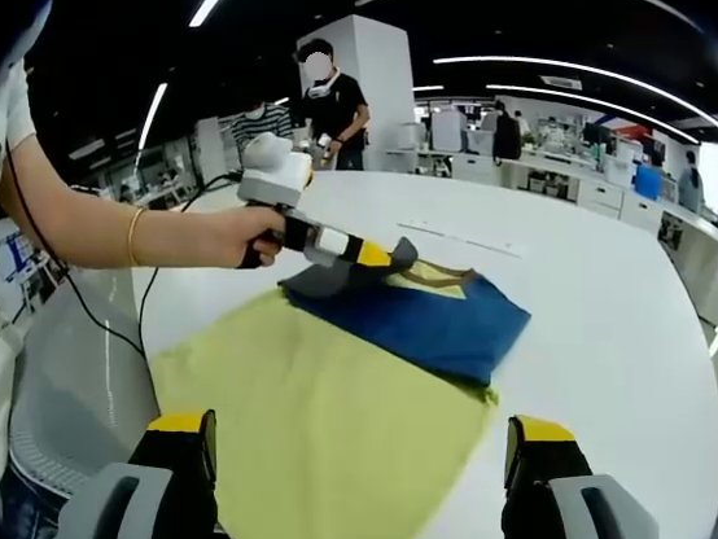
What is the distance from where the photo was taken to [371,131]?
103.56 inches

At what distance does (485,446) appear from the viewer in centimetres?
16.6

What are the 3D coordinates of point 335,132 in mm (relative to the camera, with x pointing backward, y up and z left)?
(-1544, 848, 145)

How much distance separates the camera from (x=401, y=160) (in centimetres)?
289.0

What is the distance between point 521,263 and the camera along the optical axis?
42.4 centimetres

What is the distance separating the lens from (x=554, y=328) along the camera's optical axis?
0.906 feet

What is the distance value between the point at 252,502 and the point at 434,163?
9.276 ft

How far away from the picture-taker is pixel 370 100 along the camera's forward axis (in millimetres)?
2539

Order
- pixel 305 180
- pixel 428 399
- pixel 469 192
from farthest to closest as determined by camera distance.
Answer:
pixel 469 192, pixel 305 180, pixel 428 399

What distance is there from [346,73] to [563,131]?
4.027 metres

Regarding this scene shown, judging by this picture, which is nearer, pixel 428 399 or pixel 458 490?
pixel 458 490

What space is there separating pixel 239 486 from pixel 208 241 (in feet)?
0.727

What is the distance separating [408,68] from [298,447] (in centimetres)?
397.1

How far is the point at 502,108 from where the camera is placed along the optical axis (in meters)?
1.813

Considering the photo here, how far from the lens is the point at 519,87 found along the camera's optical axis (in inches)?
156.73

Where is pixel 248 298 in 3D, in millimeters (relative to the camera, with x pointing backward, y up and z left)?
(-402, -44, 172)

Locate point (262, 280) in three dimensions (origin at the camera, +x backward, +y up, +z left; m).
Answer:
(-0.449, -0.018, 0.165)

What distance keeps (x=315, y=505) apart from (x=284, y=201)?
0.260m

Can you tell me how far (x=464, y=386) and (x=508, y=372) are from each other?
2.17 inches

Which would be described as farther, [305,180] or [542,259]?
[542,259]

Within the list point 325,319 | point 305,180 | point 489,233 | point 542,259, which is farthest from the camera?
point 489,233

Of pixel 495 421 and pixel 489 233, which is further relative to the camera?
pixel 489 233

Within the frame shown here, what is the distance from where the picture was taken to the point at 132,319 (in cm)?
39.3
